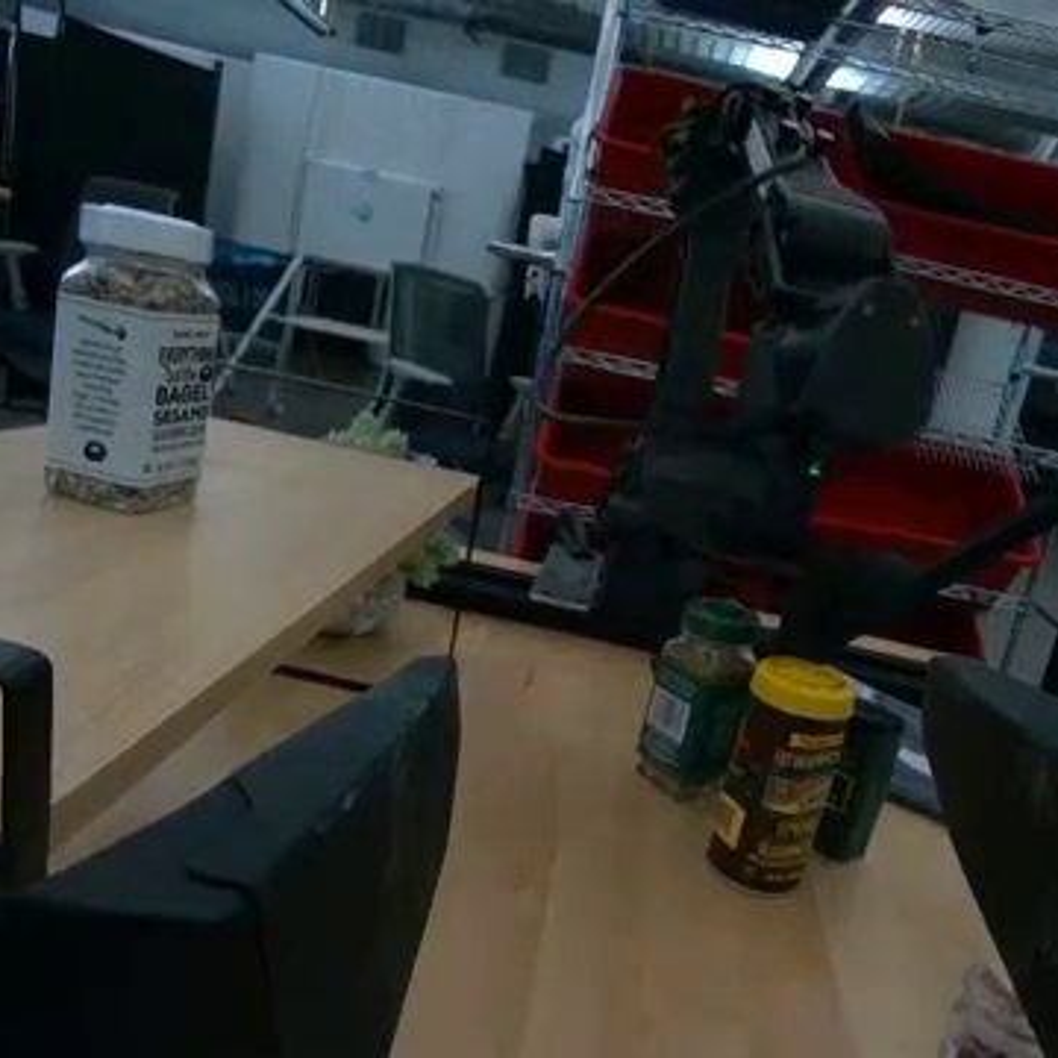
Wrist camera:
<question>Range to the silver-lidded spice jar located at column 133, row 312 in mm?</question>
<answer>321 mm</answer>
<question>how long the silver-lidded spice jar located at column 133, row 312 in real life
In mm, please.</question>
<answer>103 mm</answer>
